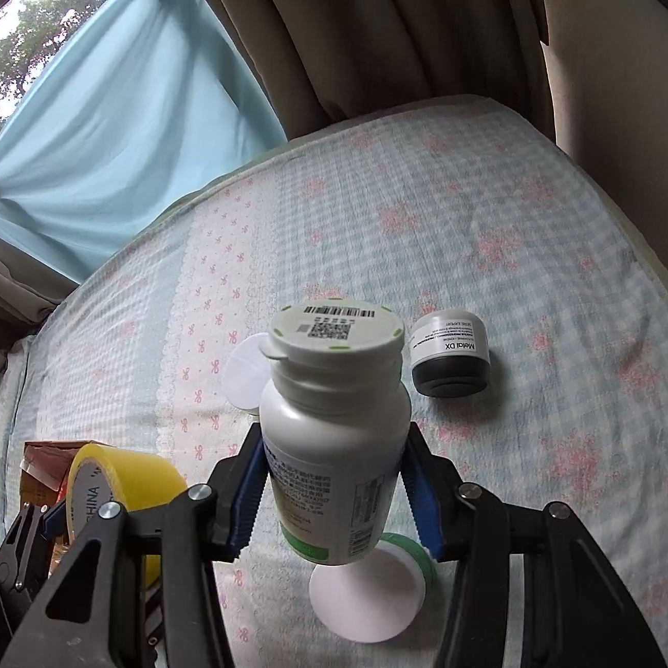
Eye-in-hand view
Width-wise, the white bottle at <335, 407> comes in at 1.8 in.
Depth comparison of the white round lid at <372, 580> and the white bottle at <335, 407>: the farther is the white round lid.
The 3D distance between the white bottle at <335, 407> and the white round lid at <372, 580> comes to 5.1 in.
